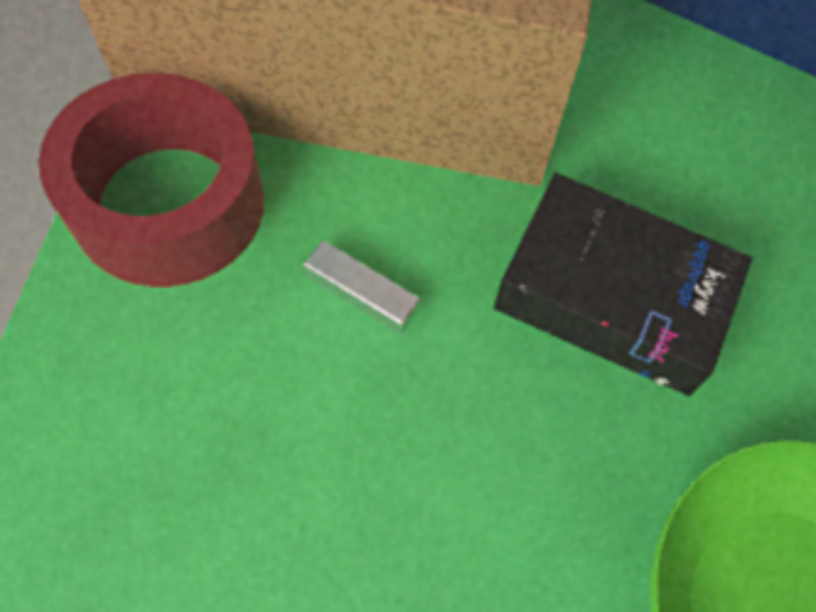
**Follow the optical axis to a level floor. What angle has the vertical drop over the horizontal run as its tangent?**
about 64°

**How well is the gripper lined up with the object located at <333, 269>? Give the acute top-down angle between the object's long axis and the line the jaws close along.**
about 30°

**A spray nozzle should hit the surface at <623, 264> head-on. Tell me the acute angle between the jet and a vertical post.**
about 0°

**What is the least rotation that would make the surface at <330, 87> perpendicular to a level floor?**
about 0°

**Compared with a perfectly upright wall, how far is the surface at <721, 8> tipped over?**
about 0°

